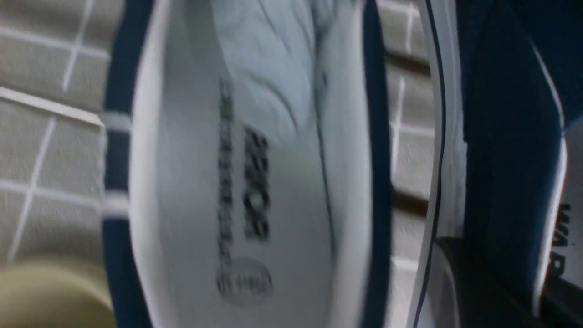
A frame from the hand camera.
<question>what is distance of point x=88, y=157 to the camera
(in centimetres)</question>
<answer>21.2 centimeters</answer>
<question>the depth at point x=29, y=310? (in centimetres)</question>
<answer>19.0 centimeters</answer>
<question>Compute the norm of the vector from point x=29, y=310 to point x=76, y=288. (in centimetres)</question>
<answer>2.1 centimeters</answer>
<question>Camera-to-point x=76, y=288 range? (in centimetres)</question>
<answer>19.5 centimeters</answer>
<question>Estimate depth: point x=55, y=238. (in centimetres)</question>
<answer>20.3 centimeters</answer>
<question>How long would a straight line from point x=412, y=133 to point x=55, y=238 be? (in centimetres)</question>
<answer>20.2 centimeters</answer>
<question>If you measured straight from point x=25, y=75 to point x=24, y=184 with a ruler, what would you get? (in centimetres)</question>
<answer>5.8 centimeters</answer>
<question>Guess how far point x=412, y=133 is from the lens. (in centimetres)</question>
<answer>25.0 centimeters</answer>
